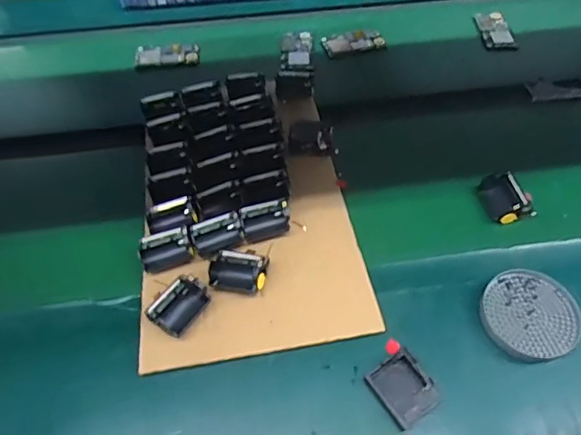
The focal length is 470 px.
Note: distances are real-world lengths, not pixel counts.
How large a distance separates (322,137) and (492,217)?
0.929ft

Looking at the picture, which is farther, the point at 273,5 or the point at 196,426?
the point at 273,5

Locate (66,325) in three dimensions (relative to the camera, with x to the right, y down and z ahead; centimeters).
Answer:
(-27.9, 13.5, 59.2)

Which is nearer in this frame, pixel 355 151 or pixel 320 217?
pixel 320 217

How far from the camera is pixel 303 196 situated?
28.49 inches

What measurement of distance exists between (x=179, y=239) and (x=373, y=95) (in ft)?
1.570

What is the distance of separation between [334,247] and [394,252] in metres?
0.083

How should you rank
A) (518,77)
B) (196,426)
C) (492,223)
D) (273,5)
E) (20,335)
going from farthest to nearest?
(273,5) → (518,77) → (492,223) → (20,335) → (196,426)

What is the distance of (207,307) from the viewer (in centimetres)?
60.0

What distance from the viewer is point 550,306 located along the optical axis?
60.0cm

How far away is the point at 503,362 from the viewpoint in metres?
0.565

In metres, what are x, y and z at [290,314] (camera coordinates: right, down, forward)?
(0.000, 0.124, 0.601)

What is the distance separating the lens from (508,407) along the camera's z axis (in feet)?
1.764

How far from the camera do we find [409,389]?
0.546 m

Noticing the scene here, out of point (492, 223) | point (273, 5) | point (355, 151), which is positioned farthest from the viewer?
point (273, 5)

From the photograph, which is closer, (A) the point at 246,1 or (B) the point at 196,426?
(B) the point at 196,426

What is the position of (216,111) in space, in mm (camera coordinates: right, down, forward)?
(-123, -176, 788)

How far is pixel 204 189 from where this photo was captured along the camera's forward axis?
710mm

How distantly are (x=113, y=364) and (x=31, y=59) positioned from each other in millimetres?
748

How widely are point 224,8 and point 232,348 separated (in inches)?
34.30

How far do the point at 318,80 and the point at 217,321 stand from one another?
49.1cm

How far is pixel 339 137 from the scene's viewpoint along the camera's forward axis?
2.508 ft

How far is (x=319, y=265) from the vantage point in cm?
64.9
